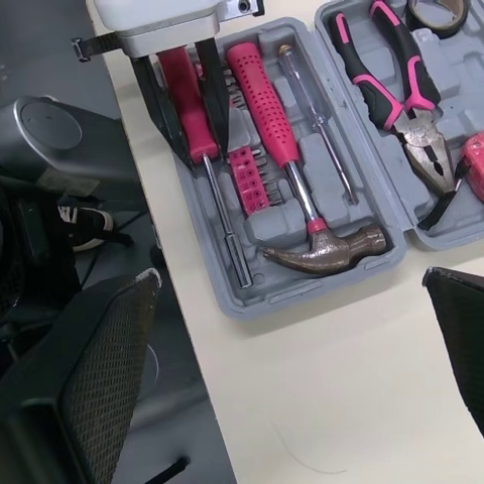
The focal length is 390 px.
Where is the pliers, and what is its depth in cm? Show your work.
Pixel: (409, 120)
Opposite edges: (369, 115), (433, 83)
Apparent span = sqrt((433 - 369)**2 + (115 - 83)**2) = 72 px
Real span ~ 4.8 cm
Depth = focal length * real span / apparent span = 390 * 4.8 / 72 = 26.0 cm
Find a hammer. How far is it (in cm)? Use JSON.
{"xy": [334, 254], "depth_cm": 23.9}
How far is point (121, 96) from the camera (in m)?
0.31
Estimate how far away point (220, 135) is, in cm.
24.9
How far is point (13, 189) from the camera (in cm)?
30.8
